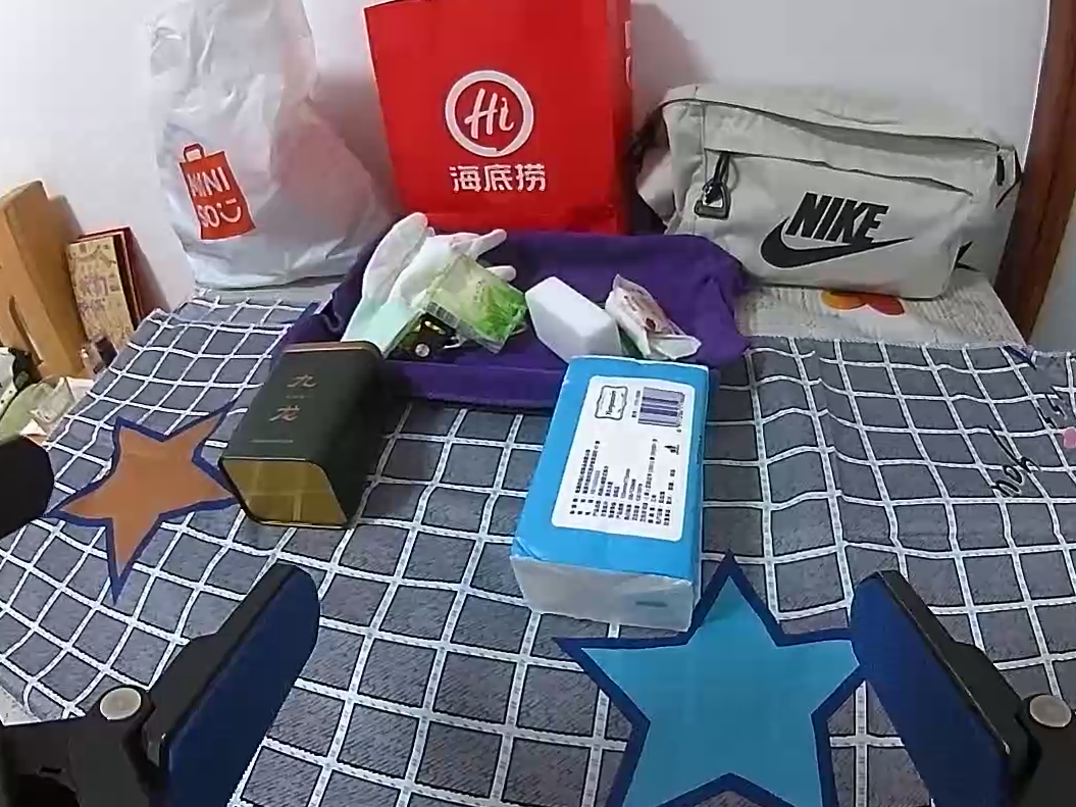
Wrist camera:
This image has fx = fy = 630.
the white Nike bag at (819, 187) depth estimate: 51 cm
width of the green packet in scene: 7 cm
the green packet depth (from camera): 48 cm
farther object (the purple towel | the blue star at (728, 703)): the purple towel
